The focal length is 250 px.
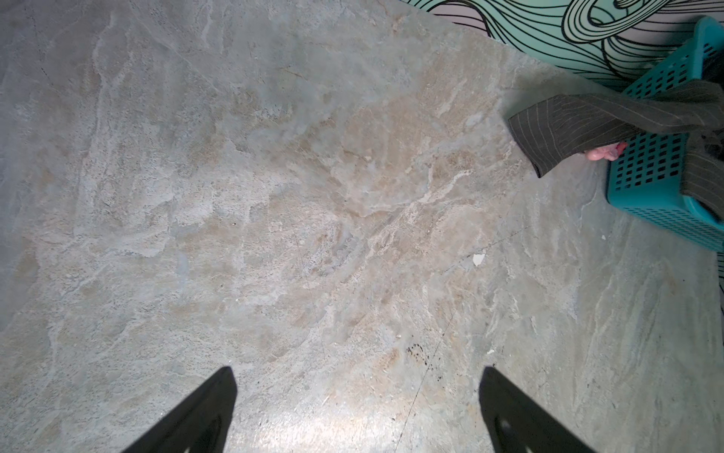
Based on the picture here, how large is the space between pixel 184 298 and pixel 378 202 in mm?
218

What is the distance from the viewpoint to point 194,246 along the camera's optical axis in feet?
0.80

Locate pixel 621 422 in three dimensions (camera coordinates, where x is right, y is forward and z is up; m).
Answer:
(0.401, 0.382, -0.267)

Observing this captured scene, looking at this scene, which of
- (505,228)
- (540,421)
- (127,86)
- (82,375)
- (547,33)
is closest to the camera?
(540,421)

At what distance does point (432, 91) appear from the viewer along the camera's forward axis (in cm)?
34.0

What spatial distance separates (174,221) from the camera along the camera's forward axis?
0.24 m

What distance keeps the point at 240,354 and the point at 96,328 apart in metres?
0.12

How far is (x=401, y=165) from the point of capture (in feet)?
1.03

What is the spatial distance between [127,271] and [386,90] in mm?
329

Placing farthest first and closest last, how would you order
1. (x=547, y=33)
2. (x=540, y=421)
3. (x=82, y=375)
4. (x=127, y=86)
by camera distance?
(x=547, y=33)
(x=127, y=86)
(x=82, y=375)
(x=540, y=421)

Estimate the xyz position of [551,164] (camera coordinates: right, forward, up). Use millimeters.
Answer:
(291, 378, 96)

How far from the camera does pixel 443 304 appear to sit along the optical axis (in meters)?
0.31

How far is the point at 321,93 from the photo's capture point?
295 millimetres

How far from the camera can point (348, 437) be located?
0.27 metres

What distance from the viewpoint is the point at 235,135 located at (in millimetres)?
265

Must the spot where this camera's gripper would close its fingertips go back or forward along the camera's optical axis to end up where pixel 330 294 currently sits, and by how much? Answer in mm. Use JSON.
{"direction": "forward", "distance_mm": 181}

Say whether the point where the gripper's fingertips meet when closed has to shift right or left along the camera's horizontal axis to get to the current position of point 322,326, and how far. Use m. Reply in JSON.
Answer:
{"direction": "left", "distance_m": 0.036}

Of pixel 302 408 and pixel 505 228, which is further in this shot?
pixel 505 228

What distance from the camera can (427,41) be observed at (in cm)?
34.5

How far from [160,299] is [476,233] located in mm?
358

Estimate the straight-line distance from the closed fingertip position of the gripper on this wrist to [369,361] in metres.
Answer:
0.20

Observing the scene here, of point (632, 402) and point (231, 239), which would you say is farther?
point (632, 402)

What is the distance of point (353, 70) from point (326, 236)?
19.4 centimetres

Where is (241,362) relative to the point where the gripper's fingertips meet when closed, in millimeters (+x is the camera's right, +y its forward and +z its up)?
(-111, 152, -66)

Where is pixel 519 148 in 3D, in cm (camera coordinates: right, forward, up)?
(24.0, 37.3, 11.6)

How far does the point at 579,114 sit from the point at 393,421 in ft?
1.49
